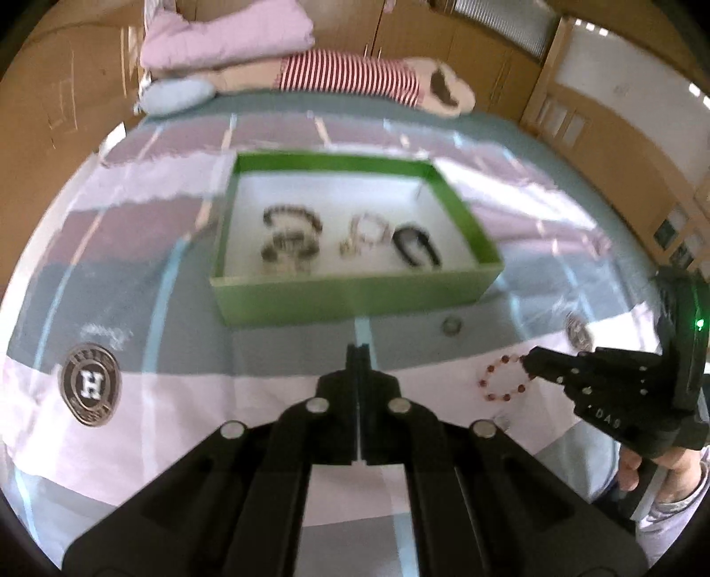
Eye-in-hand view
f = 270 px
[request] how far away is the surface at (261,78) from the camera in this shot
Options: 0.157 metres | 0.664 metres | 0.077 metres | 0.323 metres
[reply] 0.664 metres
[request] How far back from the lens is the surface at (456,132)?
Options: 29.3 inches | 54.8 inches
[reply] 29.3 inches
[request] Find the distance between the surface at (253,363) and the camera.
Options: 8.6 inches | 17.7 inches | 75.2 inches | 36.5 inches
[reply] 8.6 inches
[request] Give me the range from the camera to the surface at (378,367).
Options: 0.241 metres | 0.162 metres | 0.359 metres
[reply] 0.241 metres
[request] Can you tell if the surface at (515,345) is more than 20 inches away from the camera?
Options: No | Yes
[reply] No
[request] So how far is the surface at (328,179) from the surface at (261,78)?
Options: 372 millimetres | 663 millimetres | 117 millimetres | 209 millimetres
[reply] 663 millimetres
